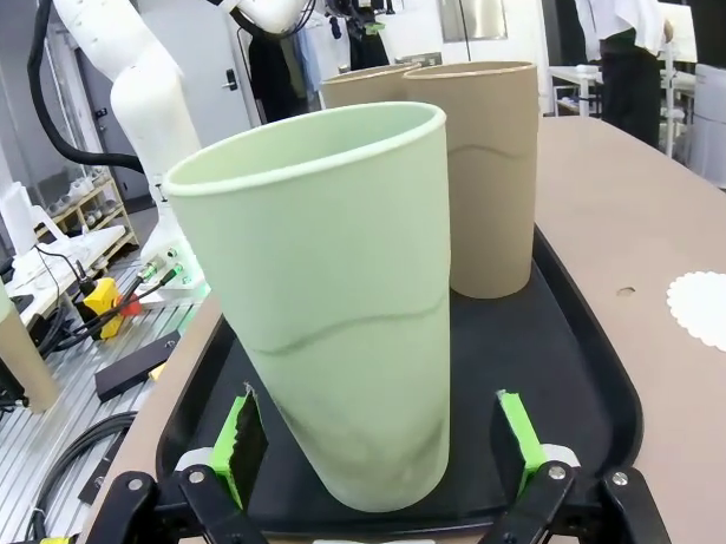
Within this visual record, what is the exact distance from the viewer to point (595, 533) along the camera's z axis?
0.08 meters

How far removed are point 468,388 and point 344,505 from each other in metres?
0.09

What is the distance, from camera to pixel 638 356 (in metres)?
0.22

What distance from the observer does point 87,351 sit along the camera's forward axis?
61.7 centimetres

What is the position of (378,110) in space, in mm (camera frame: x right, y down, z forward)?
(5, -59, 148)

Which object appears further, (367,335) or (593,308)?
(593,308)

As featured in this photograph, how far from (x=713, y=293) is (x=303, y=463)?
30.5 centimetres

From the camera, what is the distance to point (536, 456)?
0.10 metres

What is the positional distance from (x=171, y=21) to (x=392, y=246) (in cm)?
431.2

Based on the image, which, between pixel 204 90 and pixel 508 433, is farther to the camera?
pixel 204 90

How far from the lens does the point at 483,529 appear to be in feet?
0.52

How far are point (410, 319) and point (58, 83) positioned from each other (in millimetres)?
3557

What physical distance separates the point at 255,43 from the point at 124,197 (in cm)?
233.3

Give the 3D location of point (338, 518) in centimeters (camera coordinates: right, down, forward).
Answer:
(-1.2, 11.1, 17.2)

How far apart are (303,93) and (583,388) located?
376.0cm

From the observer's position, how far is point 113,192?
3080 millimetres

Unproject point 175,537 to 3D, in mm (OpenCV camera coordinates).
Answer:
(-49, 68, 88)

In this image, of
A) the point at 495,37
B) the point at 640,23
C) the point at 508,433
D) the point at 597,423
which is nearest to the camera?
the point at 508,433

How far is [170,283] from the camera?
68.9cm

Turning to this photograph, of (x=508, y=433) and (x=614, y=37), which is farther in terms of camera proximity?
(x=614, y=37)

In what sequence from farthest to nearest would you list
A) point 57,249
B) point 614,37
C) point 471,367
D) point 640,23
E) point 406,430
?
point 614,37
point 640,23
point 57,249
point 471,367
point 406,430

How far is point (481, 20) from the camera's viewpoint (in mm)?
3228

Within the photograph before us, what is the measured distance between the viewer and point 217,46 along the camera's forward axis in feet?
11.13
